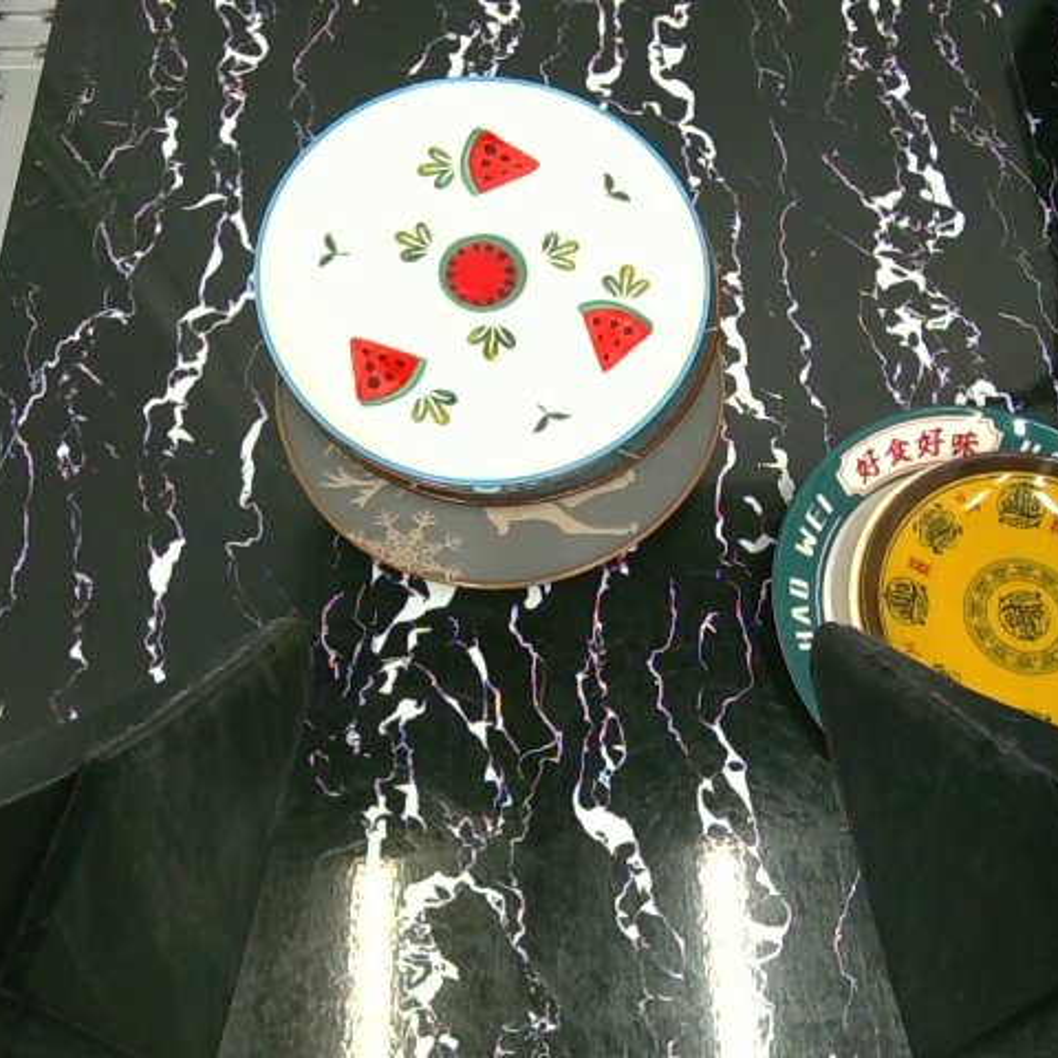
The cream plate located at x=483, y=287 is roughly 205 millimetres across.
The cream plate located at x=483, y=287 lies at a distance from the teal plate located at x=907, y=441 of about 218 millimetres.
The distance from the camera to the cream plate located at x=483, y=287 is 401 millimetres.
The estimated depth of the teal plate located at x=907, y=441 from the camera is 421 millimetres.
